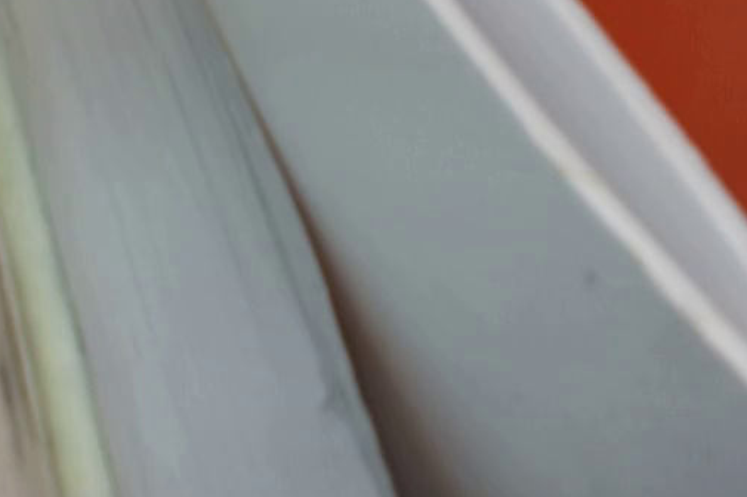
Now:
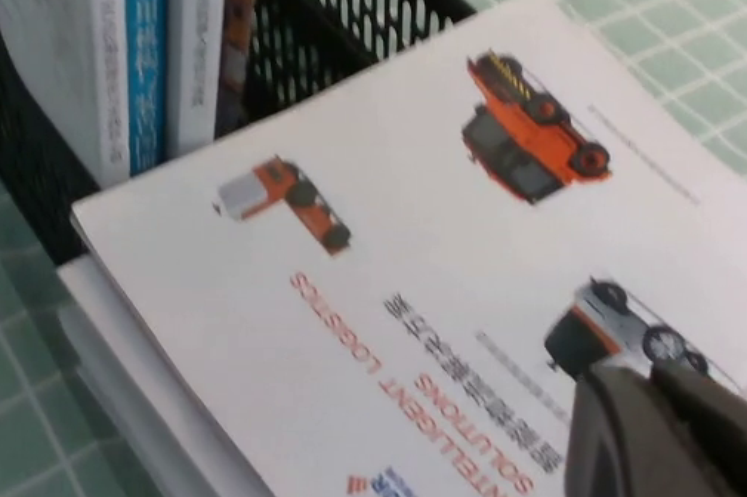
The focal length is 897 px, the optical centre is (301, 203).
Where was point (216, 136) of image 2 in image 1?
out of view
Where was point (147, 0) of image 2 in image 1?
out of view
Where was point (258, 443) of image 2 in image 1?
out of view
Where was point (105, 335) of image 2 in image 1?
out of view
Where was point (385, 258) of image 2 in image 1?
out of view
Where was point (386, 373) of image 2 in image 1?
out of view
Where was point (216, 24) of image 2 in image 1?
out of view
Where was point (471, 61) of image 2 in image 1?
out of view
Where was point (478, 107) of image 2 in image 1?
out of view
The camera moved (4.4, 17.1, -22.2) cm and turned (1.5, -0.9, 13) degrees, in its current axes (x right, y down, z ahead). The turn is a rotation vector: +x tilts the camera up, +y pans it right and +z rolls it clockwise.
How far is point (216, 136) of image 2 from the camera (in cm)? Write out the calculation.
Same point in image 1: out of view, so can't triangulate
Depth by eye ≈ 40.3 cm
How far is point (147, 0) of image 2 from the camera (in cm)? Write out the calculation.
Same point in image 1: out of view, so can't triangulate
Depth by eye ≈ 33.5 cm
